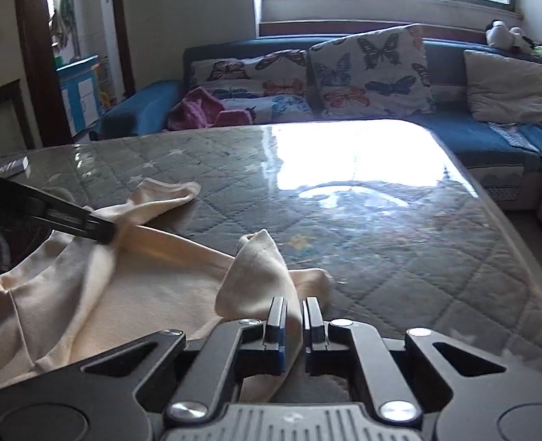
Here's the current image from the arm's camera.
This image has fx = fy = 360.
How far is the small tuft at 257,267 from point 61,143 (centimeters)? -> 270.7 centimetres
How far is point 232,192 from point 318,363 (centimeters)? -> 31.9 centimetres
How far is point 398,111 from point 314,25 (centimeters)? -> 85.0 centimetres
How far is point 226,182 from point 520,206 (centimeters)? -> 147.7 centimetres
Point 520,206: how much farther than the small tuft at 257,267 (centimeters)? -> 114.8 centimetres
